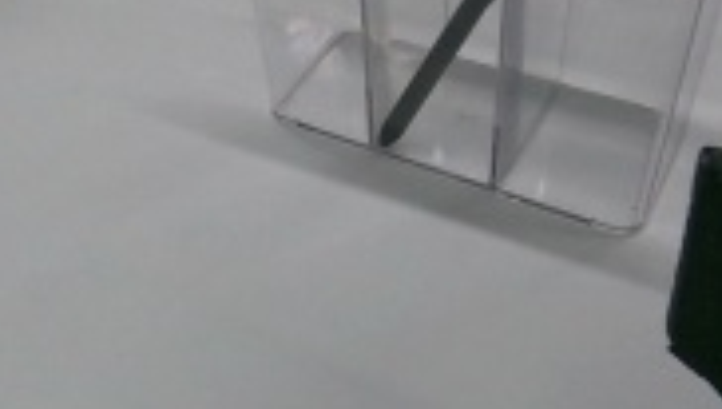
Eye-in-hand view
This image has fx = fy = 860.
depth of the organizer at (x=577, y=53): 224 mm
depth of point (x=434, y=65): 249 mm
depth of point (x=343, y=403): 229 mm
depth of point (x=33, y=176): 291 mm
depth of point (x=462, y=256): 261 mm
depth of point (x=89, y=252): 266 mm
